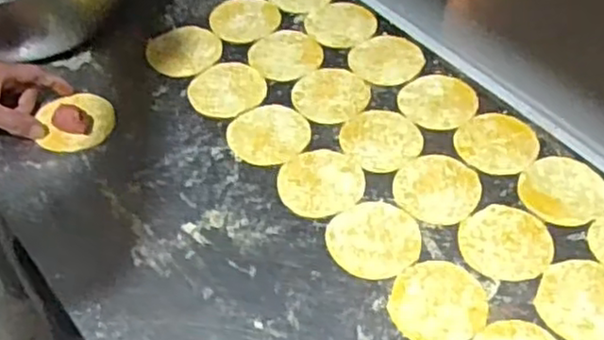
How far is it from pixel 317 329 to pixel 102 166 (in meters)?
0.281

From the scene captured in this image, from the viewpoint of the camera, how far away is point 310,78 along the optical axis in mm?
780

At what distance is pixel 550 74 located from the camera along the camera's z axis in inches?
31.96

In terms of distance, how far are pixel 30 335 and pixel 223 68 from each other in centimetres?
97.0

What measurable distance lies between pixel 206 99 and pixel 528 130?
0.341 metres

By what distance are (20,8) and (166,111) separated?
7.20 inches

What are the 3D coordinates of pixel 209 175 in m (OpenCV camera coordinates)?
(-0.091, 0.005, 0.695)

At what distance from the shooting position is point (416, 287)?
23.97 inches

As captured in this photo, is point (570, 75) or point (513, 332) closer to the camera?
point (513, 332)

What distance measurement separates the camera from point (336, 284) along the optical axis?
2.012 ft

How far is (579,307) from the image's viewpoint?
23.24 inches

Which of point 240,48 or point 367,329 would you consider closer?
point 367,329

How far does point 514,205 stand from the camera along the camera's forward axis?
0.666 m

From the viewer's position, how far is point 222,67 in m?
0.798

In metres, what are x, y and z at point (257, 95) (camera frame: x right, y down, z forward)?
(-0.048, -0.080, 0.767)

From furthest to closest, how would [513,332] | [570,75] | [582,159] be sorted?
[570,75]
[582,159]
[513,332]

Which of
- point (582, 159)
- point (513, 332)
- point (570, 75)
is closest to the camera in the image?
point (513, 332)

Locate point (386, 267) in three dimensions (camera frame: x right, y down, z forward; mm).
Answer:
(75, 87, 622)

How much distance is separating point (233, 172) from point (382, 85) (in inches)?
7.86

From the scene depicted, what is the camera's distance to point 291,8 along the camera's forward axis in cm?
86.1

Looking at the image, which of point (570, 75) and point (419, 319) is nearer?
point (419, 319)

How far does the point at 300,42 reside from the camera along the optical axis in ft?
2.688

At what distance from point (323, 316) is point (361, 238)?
8.8 centimetres
